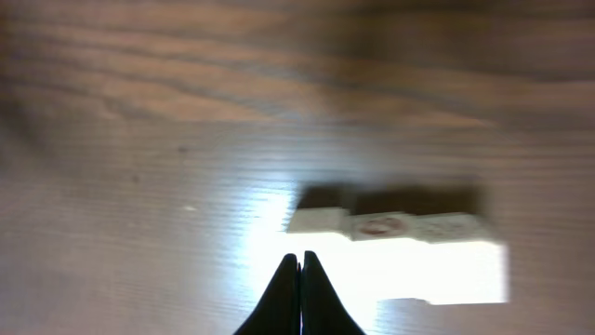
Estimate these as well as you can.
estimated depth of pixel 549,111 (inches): 5.4
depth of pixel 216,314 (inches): 7.7
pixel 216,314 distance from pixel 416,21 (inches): 8.0
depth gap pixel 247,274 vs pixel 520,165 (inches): 1.6
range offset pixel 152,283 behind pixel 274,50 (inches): 1.9
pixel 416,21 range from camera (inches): 5.4
